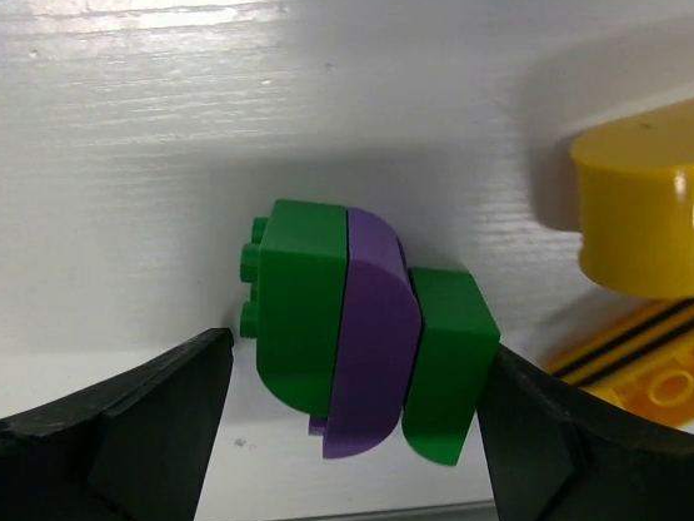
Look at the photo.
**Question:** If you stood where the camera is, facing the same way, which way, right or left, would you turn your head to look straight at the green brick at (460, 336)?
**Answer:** Right.

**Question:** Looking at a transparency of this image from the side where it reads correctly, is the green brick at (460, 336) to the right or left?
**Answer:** Right.

